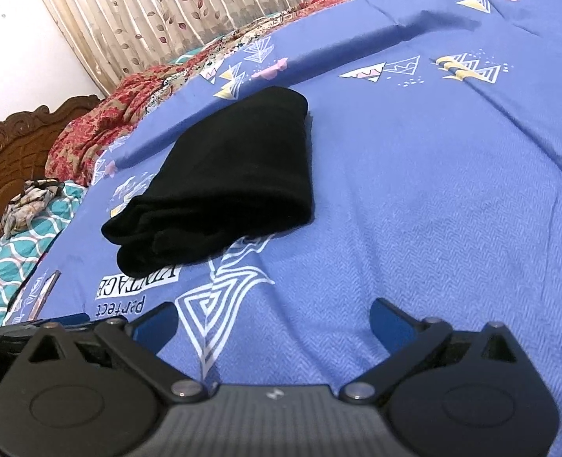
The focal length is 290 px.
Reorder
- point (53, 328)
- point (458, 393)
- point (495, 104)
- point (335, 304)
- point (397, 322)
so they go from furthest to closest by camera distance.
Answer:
point (495, 104) > point (335, 304) > point (397, 322) > point (53, 328) > point (458, 393)

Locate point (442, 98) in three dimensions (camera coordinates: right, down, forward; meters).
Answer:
(0.173, -0.140, 0.259)

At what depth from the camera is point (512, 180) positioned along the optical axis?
0.489 ft

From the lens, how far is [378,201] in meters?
0.198

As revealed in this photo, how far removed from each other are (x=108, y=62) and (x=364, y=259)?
5.263ft

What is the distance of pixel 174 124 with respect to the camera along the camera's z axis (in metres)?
0.582

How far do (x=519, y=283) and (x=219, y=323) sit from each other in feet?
0.609

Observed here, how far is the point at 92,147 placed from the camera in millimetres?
785

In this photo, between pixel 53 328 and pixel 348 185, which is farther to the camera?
pixel 348 185

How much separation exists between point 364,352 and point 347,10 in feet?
1.993

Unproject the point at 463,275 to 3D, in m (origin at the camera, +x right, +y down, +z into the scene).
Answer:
(0.095, 0.023, 0.129)

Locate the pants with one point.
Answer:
[232,178]

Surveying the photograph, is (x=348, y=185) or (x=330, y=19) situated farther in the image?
(x=330, y=19)

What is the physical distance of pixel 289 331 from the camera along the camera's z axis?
0.157 m

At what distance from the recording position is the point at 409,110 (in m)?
0.264

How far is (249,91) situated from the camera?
50.2cm

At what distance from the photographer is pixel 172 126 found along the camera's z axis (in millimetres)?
585

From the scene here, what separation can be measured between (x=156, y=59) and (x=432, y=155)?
1392 millimetres
